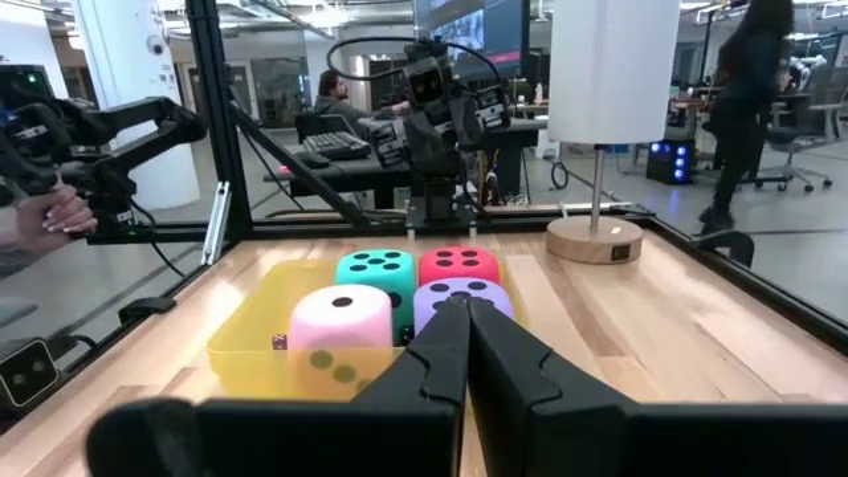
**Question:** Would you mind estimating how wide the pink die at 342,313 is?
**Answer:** 77 millimetres

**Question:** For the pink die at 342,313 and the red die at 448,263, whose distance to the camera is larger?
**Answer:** The red die

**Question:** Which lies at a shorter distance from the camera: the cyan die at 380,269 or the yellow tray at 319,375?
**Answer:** The yellow tray

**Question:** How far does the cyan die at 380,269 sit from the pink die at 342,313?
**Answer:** 86 millimetres

